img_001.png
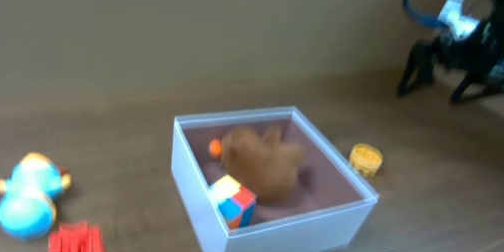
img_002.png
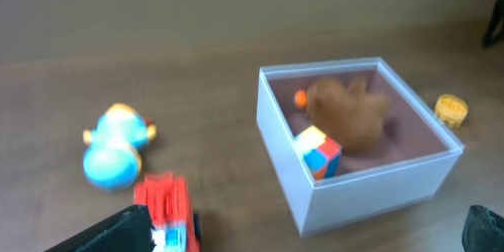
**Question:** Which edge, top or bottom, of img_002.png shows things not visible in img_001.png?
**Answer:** bottom

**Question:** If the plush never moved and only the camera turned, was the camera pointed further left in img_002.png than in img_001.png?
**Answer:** yes

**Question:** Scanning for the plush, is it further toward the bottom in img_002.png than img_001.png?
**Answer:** no

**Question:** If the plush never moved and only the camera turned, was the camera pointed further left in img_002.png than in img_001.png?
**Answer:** yes

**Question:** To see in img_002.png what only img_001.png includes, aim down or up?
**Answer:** up

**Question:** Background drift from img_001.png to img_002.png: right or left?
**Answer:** right

